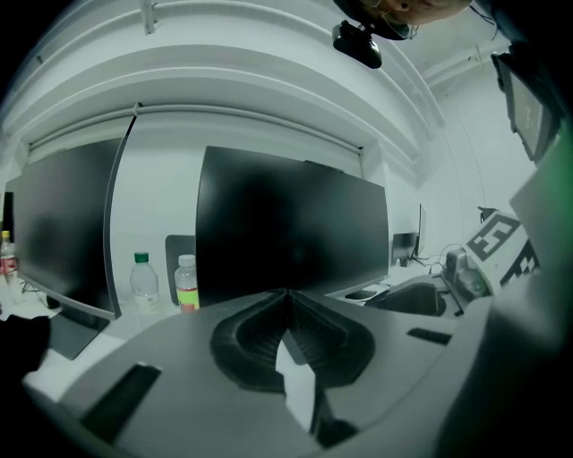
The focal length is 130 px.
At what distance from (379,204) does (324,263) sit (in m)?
0.276

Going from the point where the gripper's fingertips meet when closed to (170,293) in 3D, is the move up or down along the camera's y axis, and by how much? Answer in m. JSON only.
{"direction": "down", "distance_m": 0.153}

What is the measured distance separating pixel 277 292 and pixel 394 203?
129.6 cm

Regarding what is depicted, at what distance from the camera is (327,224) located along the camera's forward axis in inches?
11.38

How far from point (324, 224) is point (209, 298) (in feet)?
0.861

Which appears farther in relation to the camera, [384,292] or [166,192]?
[166,192]

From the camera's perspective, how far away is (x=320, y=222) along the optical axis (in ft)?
0.928

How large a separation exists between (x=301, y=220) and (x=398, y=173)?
1.426 metres

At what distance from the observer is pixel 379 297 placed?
14.9 centimetres

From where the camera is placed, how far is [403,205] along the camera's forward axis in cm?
107.2

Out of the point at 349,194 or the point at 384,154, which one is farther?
the point at 384,154

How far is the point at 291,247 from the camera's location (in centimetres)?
25.4

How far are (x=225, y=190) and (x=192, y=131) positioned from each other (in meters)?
0.725

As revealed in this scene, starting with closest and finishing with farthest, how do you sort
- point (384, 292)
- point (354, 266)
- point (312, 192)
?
point (384, 292)
point (312, 192)
point (354, 266)

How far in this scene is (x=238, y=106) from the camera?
628 millimetres

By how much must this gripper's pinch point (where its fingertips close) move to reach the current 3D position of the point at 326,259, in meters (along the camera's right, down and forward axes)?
(0.078, 0.019, 0.174)

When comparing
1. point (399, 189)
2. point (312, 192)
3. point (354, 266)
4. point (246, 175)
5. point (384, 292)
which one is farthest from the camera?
point (399, 189)

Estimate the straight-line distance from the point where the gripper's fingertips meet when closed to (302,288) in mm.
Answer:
164

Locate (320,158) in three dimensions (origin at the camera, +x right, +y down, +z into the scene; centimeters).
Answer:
(24.5, -49.3, 89.7)

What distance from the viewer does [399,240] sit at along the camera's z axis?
0.841 meters

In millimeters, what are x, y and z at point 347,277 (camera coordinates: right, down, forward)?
(151, 127, 308)

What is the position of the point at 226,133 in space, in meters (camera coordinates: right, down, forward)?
(-0.342, -0.535, 0.645)

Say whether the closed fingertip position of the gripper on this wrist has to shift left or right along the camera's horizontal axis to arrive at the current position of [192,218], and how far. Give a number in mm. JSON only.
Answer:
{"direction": "left", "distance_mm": 471}

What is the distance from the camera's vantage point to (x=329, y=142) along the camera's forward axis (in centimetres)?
93.3

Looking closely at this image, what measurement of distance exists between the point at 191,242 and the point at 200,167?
0.463m

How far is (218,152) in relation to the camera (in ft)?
0.693

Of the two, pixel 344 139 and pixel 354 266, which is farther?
pixel 344 139
